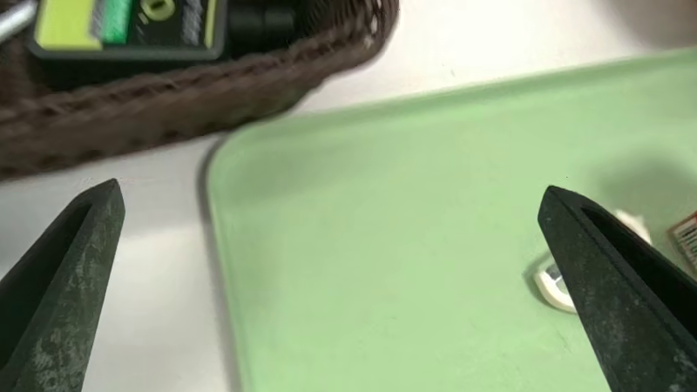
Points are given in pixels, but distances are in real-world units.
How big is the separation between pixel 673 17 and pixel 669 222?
0.474ft

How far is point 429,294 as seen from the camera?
29.0 cm

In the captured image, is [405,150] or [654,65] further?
[654,65]

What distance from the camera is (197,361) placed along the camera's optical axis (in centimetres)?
26.7

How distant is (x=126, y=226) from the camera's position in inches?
11.43

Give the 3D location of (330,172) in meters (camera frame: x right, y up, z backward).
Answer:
(-0.011, 0.013, -0.312)

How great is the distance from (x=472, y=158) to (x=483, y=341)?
10.1 centimetres

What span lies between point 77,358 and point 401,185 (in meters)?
0.239

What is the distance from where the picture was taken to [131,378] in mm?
260

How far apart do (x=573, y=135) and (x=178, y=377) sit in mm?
253

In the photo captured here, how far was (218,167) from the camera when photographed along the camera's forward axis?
29.9 cm

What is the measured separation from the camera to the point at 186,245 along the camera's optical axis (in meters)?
0.290

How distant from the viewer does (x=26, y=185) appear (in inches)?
11.59

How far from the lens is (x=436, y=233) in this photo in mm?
304

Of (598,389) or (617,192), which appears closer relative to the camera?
(598,389)

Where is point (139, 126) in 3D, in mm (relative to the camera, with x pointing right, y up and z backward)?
(-101, 33, -262)

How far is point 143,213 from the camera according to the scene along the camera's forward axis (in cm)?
29.4

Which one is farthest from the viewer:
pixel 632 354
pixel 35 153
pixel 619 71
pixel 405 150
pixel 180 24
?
pixel 619 71

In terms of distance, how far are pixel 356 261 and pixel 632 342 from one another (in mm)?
204

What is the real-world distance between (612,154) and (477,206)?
0.086 meters

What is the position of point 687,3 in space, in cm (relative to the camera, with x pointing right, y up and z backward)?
(21.5, 12.3, -38.7)

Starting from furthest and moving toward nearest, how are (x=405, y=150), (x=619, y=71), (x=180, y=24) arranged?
(x=619, y=71)
(x=405, y=150)
(x=180, y=24)

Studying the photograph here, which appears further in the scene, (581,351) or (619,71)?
(619,71)
